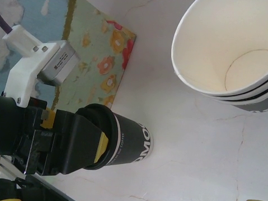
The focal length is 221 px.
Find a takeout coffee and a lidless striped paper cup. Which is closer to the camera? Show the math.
Takeout coffee: pixel (129, 142), depth ≈ 29.6 cm
Lidless striped paper cup: pixel (243, 51), depth ≈ 23.9 cm
Compare the depths: 23.9 < 29.6
Closer: lidless striped paper cup
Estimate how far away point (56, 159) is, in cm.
21.0
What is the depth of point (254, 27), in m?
0.200
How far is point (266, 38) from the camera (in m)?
0.211
